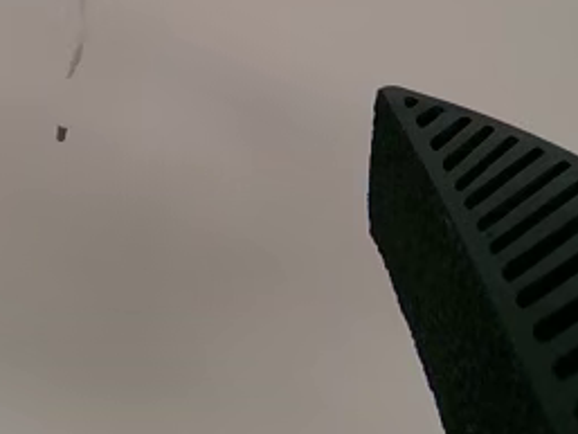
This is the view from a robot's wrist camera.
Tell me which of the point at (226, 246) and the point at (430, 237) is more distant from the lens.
The point at (226, 246)
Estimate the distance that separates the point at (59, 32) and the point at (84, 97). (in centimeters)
About 3.2 cm
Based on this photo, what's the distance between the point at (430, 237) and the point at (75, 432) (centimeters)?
About 20.3 cm
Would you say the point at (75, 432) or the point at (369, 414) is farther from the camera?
The point at (369, 414)
